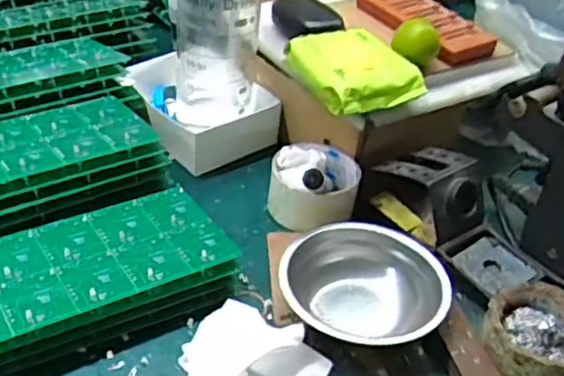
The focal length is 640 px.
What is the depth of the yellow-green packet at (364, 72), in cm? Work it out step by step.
Opposite edges: (286, 46), (426, 89)
Actual size ~ 13.6 cm
Apparent size = sqrt((426 - 286)**2 + (89 - 46)**2) = 146 px
Depth = focal length * actual size / apparent size = 640 * 13.6 / 146 = 59.6 cm
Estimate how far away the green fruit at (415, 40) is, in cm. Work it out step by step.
Opposite edges: (398, 27), (437, 54)
Actual size ~ 4.6 cm
Apparent size = sqrt((437 - 398)**2 + (54 - 27)**2) = 47 px
Depth = focal length * actual size / apparent size = 640 * 4.6 / 47 = 62.6 cm
